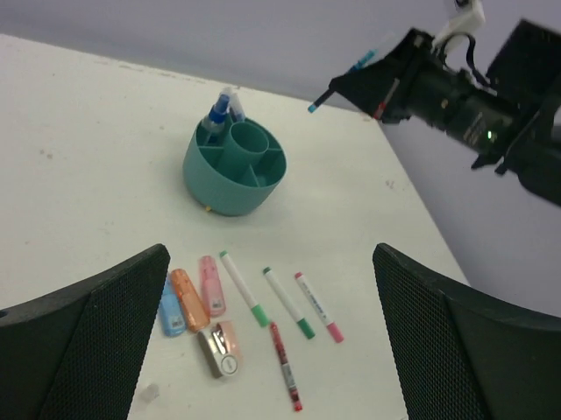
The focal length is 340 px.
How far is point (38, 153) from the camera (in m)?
0.454
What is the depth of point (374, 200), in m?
0.771
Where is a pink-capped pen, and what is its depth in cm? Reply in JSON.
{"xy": [211, 288], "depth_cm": 45.6}
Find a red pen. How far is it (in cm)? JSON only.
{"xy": [289, 380], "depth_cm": 44.6}
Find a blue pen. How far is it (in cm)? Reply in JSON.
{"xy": [173, 325], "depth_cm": 40.5}
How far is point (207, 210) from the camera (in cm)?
53.1
